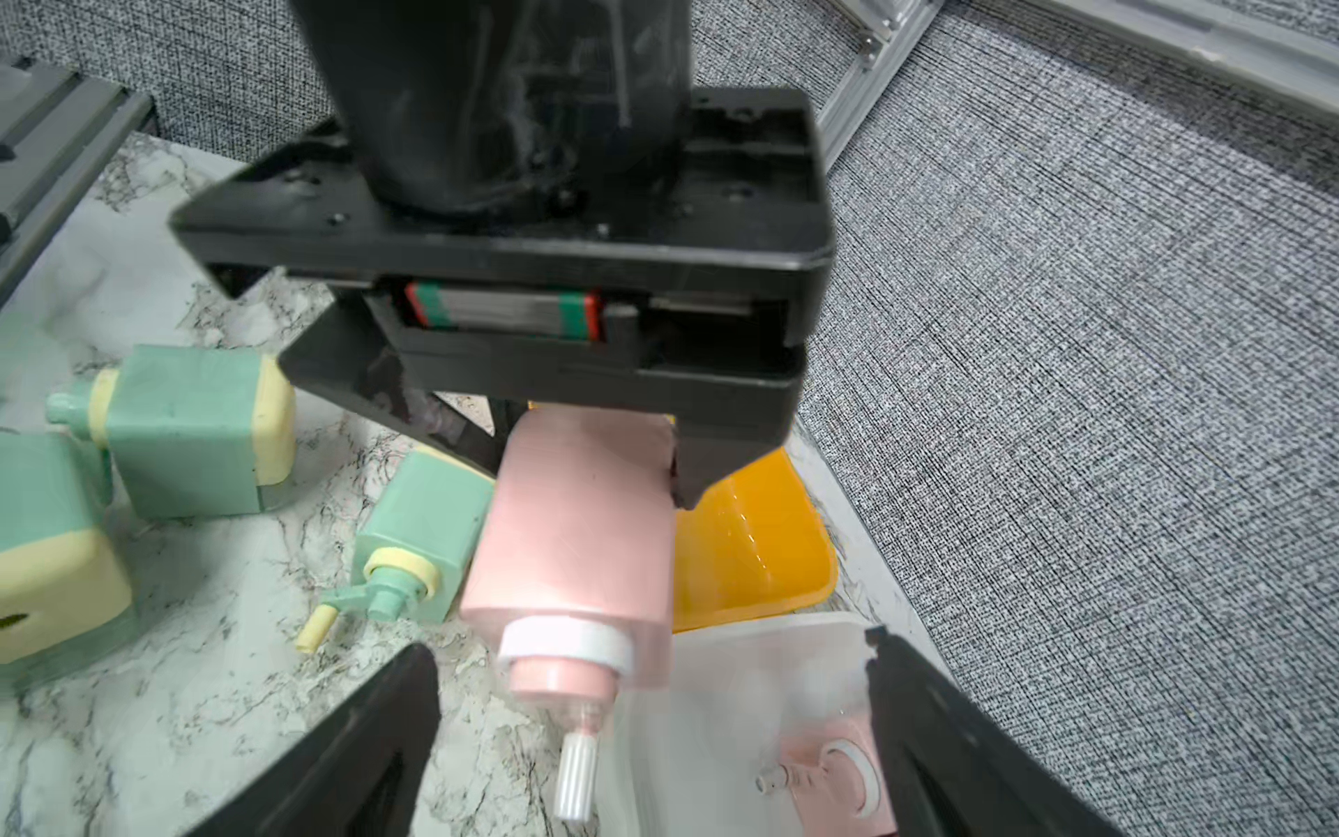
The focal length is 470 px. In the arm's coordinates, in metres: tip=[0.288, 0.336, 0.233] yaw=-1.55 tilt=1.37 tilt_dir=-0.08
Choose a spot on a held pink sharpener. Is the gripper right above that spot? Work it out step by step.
Held pink sharpener: at (579, 522)
Where the gripper would land: (633, 692)
Error right in the picture ≈ -0.021 m
Error up in the picture ≈ 0.027 m
Picture right, in the arm's axes = (cos(yaw), sin(yaw)) = (cos(-1.55), sin(-1.55)) = (0.021, -1.000)
Picture up, in the arm's axes = (-sin(yaw), cos(yaw)) = (1.000, 0.021)
Move = error right × picture right + error up × picture up = -0.021 × (0.021, -1.000) + 0.027 × (1.000, 0.021) = (0.027, 0.022) m
New position = tip + move = (0.288, 0.336) + (0.027, 0.022) = (0.315, 0.358) m
Length of the move = √(0.027² + 0.022²) = 0.035 m
Lined up (within 0.02 m)? 0.035 ≥ 0.02, so no
